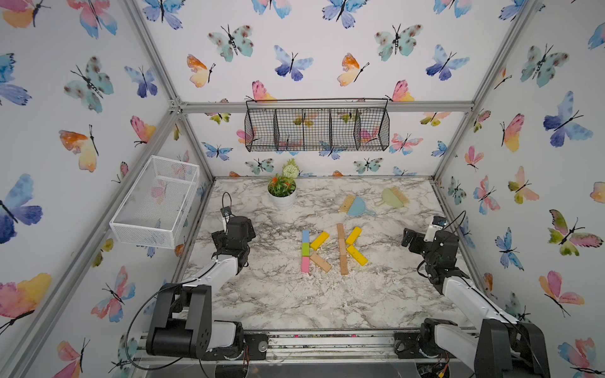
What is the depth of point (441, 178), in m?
1.240
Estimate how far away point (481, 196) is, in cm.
94.4
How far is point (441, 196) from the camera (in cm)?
121.8
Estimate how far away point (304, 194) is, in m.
1.167
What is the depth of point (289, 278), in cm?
90.2
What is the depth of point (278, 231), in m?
1.032
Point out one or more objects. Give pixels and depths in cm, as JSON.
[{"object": "white pot with plant", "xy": [282, 187], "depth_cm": 97.5}]
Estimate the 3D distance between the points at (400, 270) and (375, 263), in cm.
9.5
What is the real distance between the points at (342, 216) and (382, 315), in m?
0.430
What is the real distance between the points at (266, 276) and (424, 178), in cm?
92.0
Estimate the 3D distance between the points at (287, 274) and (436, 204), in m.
0.771
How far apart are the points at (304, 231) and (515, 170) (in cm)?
77.5
